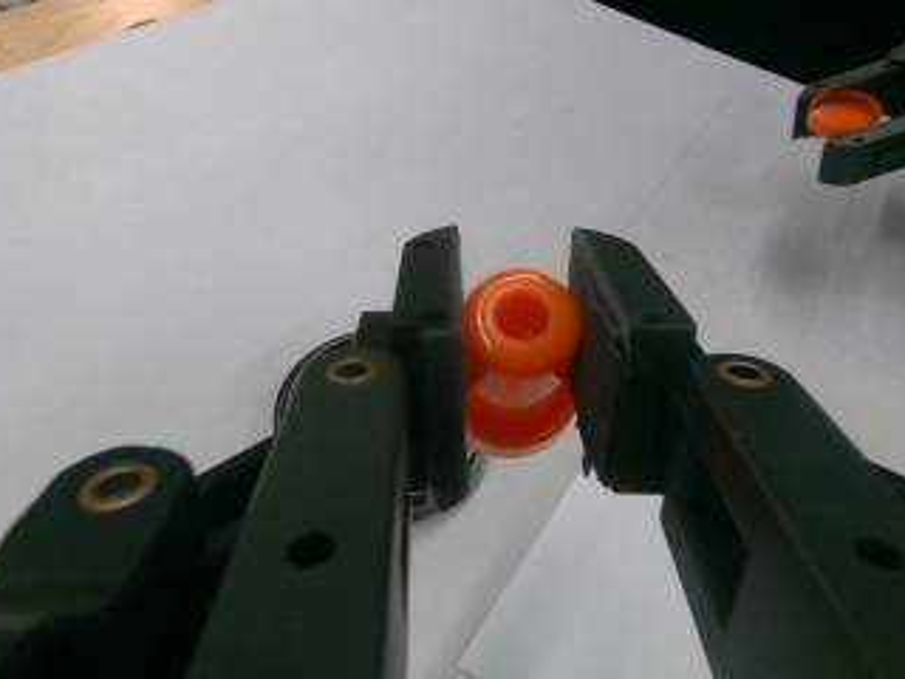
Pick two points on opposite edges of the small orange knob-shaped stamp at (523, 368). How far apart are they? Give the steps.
True size ≈ 3.1 cm
Edges: (523, 270), (523, 454)
Size in pixels = 454 - 270 = 184 px
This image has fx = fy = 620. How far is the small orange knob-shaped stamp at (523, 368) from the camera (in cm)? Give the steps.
Distance = focal length × true size / size in pixels = 620 × 3.1 / 184 = 10.4 cm
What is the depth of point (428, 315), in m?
0.08
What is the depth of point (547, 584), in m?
0.18
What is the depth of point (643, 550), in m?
0.19
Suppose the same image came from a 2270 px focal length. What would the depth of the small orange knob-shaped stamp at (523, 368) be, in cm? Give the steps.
Distance = focal length × true size / size in pixels = 2270 × 3.1 / 184 = 38.2 cm
